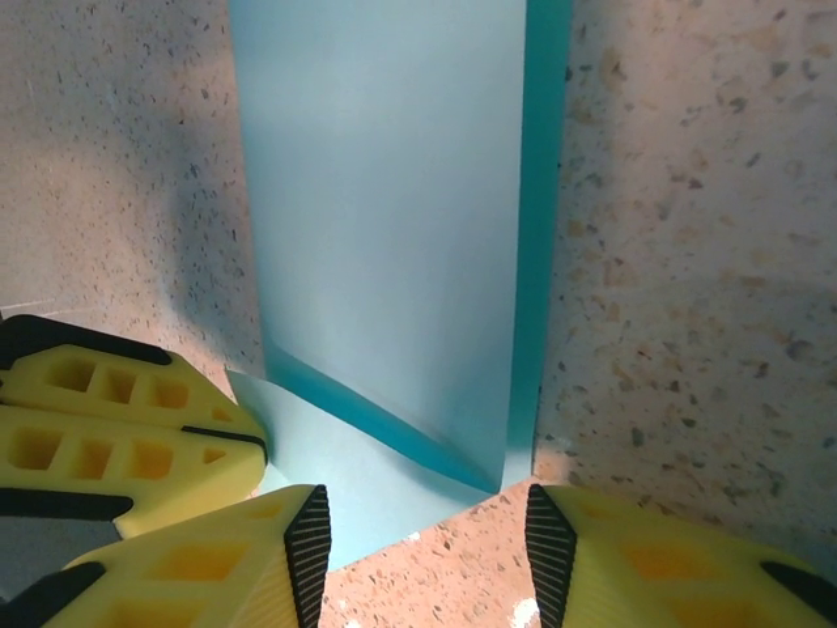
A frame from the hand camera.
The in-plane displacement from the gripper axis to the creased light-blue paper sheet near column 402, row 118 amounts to 0.5 cm to the left and 6.3 cm up.
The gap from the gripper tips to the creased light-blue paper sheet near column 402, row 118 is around 7.4 cm.
